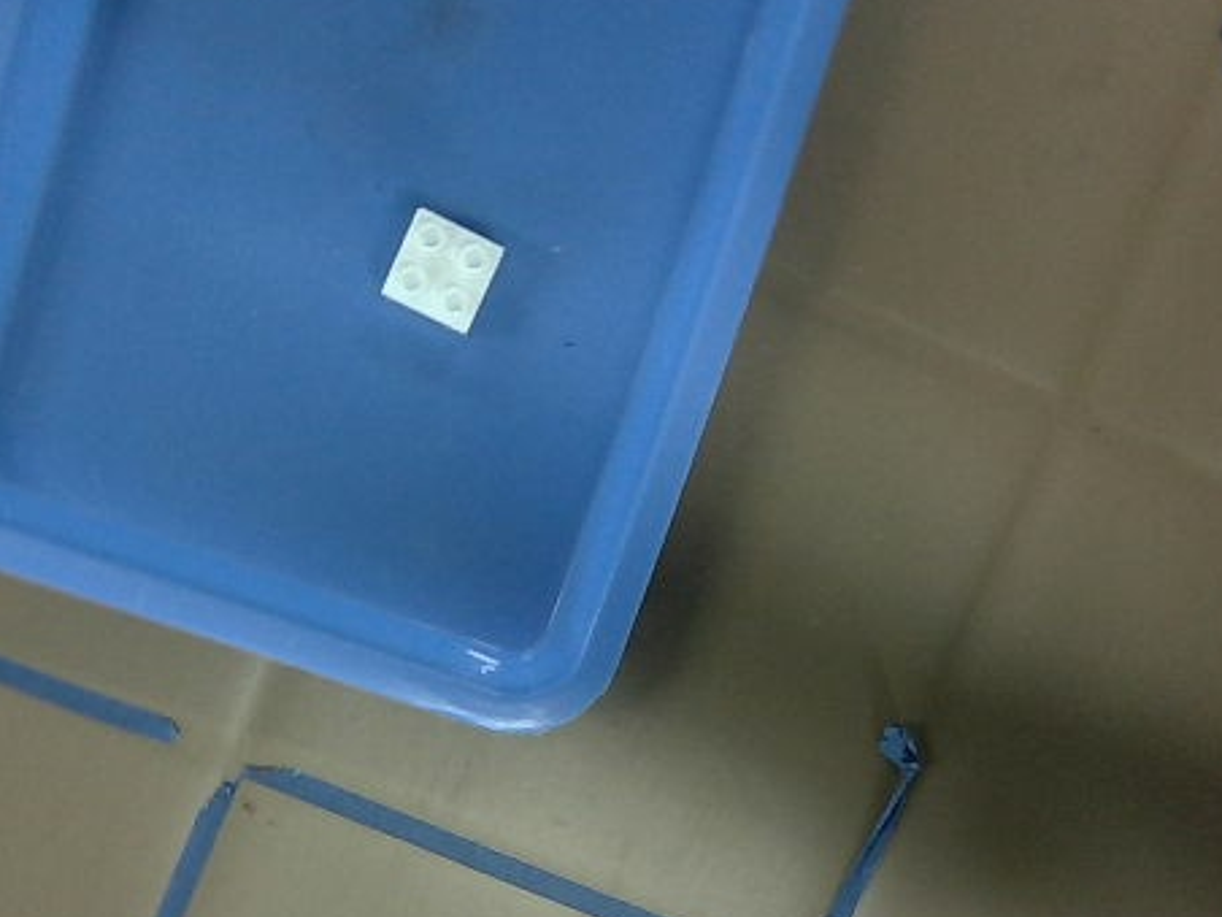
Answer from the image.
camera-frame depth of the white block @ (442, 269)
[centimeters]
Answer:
42.8 centimeters
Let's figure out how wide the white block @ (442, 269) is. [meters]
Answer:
0.032 meters
